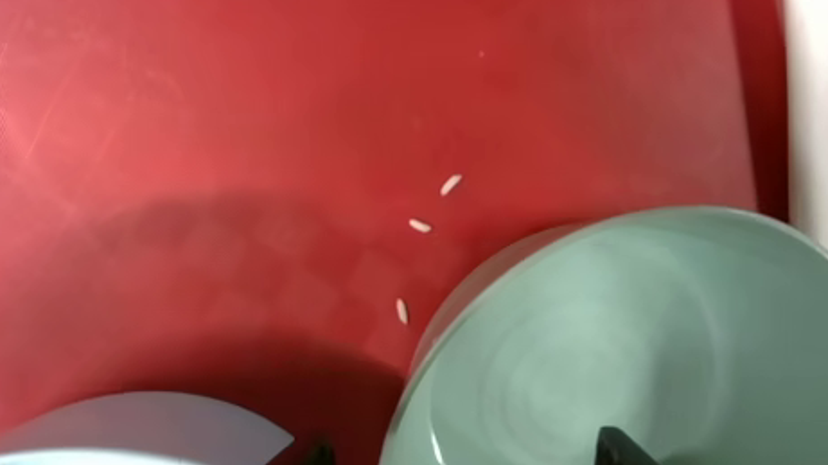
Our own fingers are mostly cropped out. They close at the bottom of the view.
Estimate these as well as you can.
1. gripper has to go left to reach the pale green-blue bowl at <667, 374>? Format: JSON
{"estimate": false}
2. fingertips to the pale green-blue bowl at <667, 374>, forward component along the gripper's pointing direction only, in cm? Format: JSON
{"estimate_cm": 6.4}
